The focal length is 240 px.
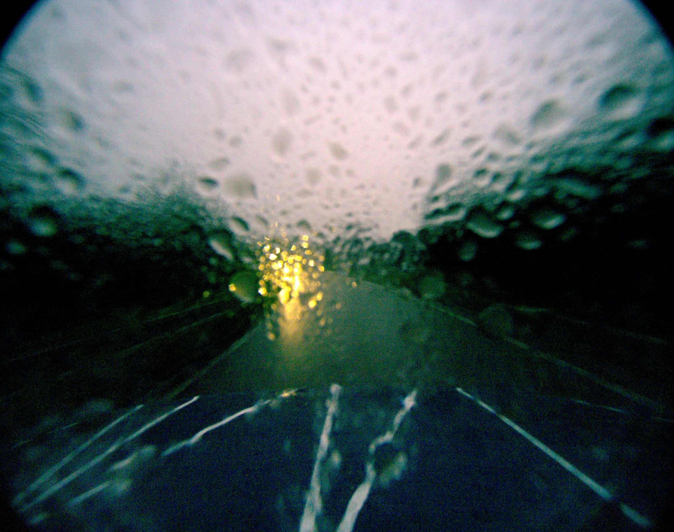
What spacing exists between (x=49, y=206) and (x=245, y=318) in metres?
53.3

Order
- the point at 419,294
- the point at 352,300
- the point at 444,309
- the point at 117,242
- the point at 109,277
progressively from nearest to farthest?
1. the point at 444,309
2. the point at 352,300
3. the point at 419,294
4. the point at 117,242
5. the point at 109,277

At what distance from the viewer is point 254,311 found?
337 inches

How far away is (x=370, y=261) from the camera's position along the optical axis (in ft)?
251

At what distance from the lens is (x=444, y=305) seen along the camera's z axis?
9.68 metres

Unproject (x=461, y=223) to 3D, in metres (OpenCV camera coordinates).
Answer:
(11.14, -4.14, 21.47)

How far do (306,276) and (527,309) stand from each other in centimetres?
2565

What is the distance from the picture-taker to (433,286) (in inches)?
736

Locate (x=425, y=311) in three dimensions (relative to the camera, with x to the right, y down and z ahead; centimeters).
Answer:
(319, 155, 863)

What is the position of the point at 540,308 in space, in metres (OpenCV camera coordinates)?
(8.09, 1.61, 9.45)

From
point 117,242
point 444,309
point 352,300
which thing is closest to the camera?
point 444,309

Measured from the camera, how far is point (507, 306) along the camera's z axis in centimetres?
1069

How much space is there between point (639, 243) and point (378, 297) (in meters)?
9.48

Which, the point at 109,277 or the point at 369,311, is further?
the point at 109,277

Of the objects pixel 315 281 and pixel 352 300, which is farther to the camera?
pixel 315 281

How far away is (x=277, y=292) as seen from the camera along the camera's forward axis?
14.1 m

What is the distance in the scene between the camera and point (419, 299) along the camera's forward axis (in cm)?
1101

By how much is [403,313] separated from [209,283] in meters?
18.3

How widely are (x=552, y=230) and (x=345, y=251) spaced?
6579 centimetres

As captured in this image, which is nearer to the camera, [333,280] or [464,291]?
[464,291]

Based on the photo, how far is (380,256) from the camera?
7623 cm

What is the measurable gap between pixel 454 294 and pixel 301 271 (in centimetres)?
3315

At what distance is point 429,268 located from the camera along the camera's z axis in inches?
967
